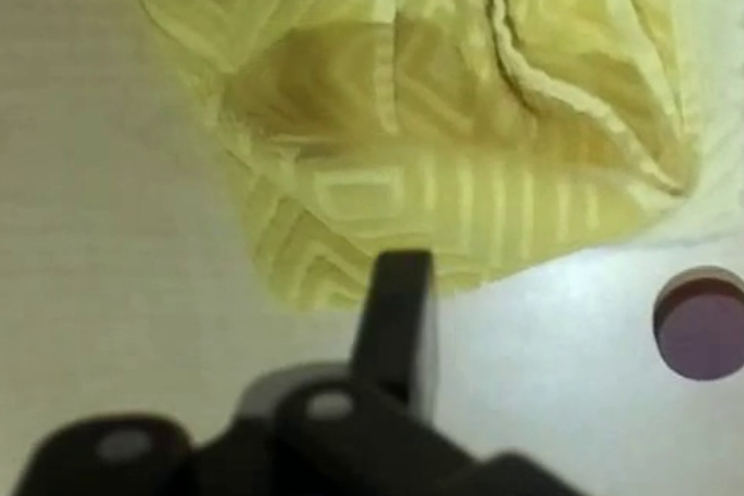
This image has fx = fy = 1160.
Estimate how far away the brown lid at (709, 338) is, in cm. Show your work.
True size: about 4.6 cm
Edges: (687, 270), (723, 378)
Apparent size = sqrt((723 - 687)^2 + (378 - 270)^2) = 114 px
Distance = focal length * true size / apparent size = 1160 * 4.6 / 114 = 46.8 cm
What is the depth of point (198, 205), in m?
0.425
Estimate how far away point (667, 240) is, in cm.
43.6
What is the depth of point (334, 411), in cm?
11.4
